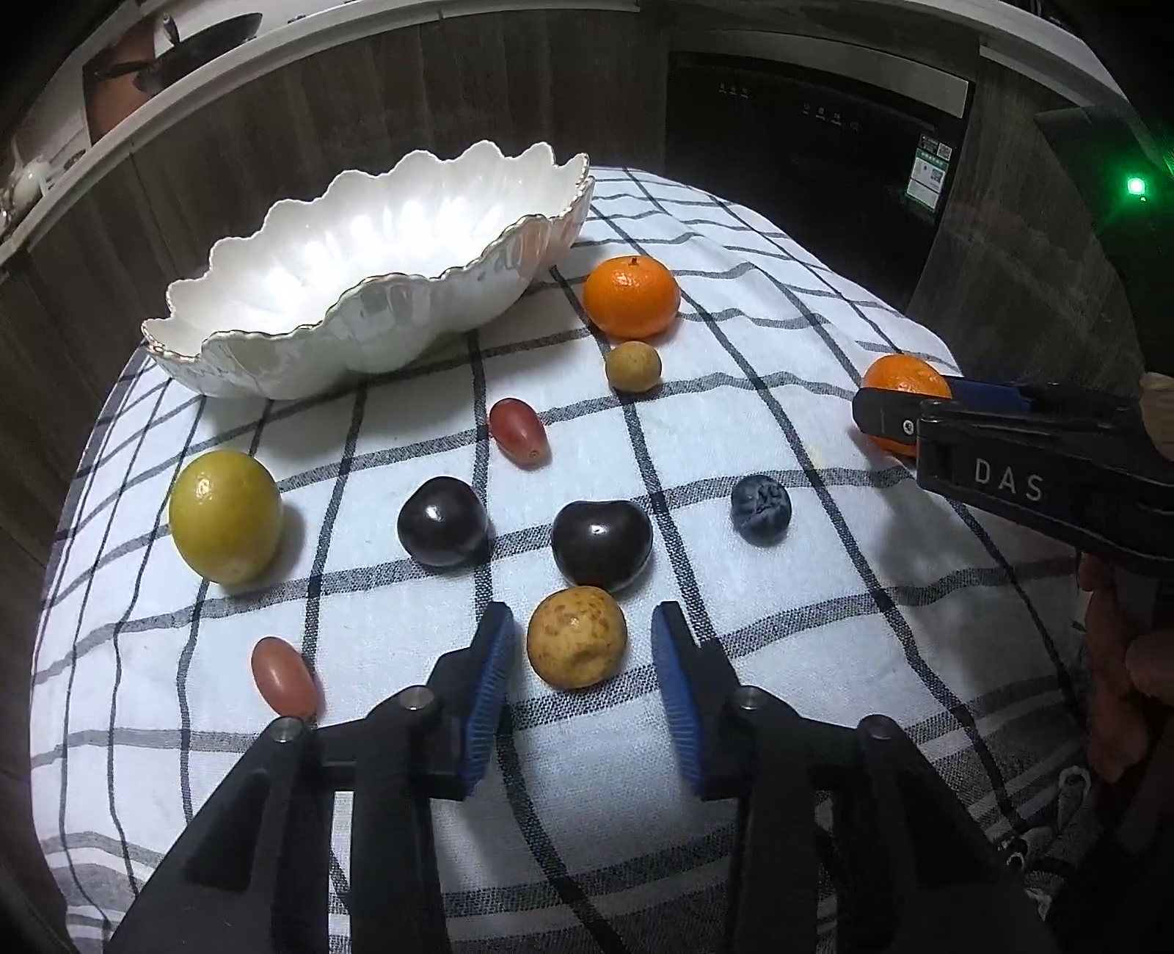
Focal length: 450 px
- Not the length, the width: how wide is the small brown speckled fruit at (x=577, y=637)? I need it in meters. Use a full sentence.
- The small brown speckled fruit at (x=577, y=637) is approximately 0.025m in width.
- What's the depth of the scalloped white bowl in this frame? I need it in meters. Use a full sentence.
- The estimated depth of the scalloped white bowl from the camera is 0.270m.
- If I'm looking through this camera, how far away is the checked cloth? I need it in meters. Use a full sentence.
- Seen from the camera, the checked cloth lies at a depth of 0.118m.
